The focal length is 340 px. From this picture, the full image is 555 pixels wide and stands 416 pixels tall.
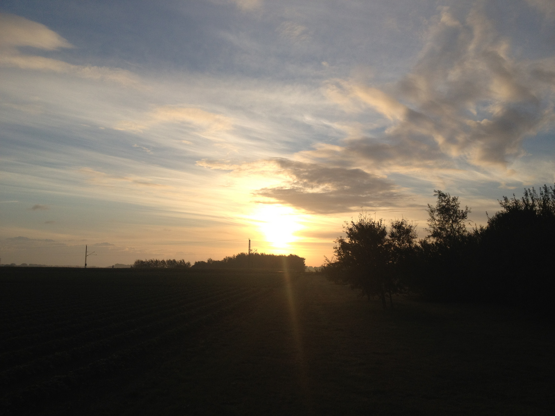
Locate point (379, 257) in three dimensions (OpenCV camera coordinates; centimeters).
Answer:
(748, 366, 2527)

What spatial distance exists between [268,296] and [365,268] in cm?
1693

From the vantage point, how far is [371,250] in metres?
25.5

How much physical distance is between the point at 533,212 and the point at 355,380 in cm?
2208

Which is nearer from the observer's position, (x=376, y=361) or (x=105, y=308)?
(x=376, y=361)

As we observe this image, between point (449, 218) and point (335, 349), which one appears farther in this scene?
point (449, 218)

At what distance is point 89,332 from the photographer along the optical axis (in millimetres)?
16672

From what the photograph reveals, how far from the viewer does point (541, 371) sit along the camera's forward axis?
421 inches

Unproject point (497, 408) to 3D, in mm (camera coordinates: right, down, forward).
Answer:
(5013, 4566, 7832)

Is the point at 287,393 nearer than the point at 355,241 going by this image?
Yes

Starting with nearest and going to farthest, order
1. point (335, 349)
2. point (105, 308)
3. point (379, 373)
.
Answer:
1. point (379, 373)
2. point (335, 349)
3. point (105, 308)

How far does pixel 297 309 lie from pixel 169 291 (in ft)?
70.6

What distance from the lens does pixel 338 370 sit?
11.2 metres

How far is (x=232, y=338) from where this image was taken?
54.1 ft

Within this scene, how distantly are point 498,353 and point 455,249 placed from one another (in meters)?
21.4

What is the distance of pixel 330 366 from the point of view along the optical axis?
11641 mm

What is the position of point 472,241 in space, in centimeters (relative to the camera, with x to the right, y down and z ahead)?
(1909, 330, 3366)

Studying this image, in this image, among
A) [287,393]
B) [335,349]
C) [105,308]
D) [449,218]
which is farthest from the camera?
[449,218]

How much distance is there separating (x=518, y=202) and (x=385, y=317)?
13.8 metres

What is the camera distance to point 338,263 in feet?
93.1

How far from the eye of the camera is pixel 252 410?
793 cm

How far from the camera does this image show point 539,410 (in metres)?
7.65

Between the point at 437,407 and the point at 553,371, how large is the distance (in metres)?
5.54
